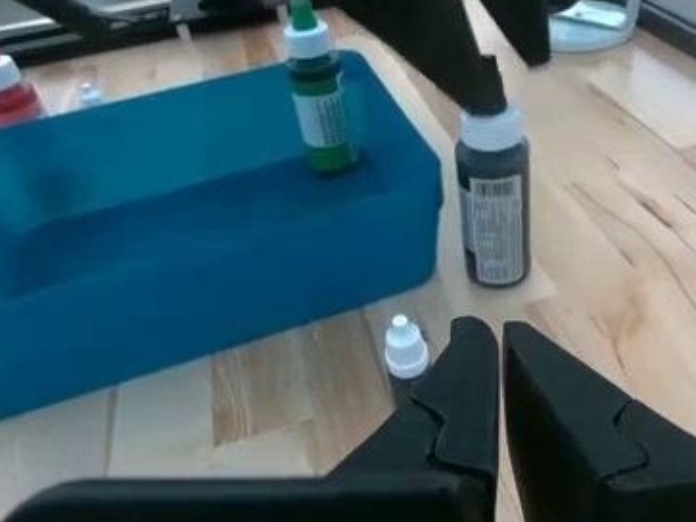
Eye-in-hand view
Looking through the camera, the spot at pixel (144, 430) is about 294 mm away.
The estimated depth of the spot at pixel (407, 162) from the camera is 349 mm.
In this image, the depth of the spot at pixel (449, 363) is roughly 86 mm.
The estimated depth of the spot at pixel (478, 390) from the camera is 76 mm.
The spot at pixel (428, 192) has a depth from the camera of 285 mm.
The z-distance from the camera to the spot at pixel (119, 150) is 427 mm.
